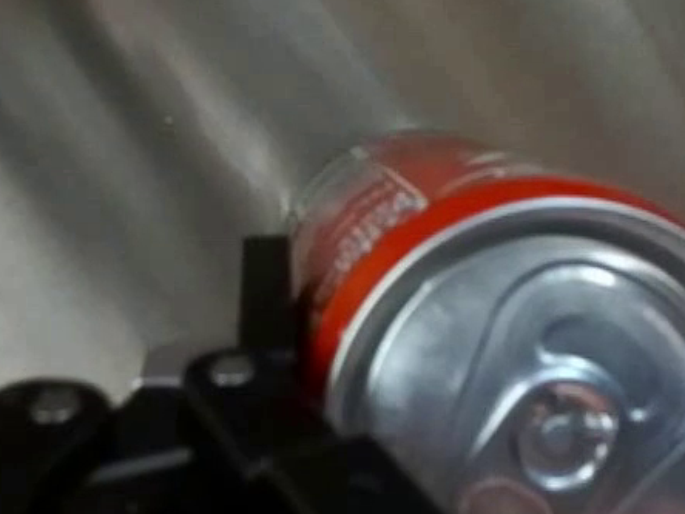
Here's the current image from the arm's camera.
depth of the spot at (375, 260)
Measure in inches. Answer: 5.6 in.
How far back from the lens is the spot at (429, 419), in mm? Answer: 139 mm.
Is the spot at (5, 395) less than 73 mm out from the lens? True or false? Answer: False.
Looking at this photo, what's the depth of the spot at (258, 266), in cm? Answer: 15.3 cm.
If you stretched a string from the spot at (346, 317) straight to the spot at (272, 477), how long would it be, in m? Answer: 0.043 m.
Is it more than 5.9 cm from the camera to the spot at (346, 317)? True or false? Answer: True.
